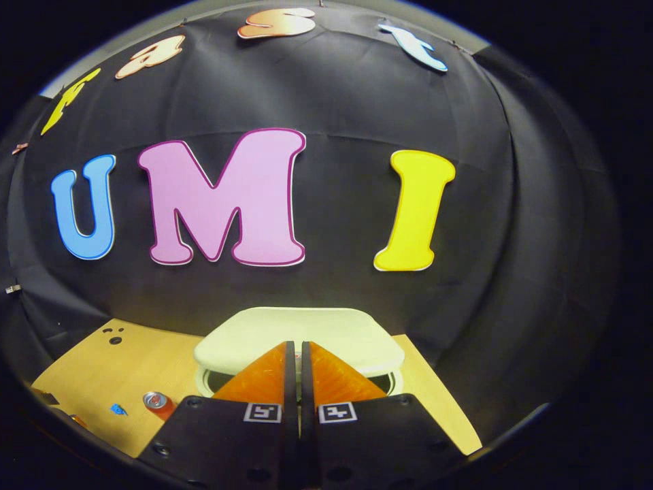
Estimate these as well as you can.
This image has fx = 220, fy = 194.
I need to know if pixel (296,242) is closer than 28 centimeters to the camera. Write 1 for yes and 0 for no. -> 0
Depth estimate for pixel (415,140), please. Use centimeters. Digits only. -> 36.9
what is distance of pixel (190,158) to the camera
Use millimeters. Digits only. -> 327
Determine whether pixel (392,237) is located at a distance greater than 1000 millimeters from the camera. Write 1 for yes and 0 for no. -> 0
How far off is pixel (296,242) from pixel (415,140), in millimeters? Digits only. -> 340
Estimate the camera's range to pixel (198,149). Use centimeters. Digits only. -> 32.5
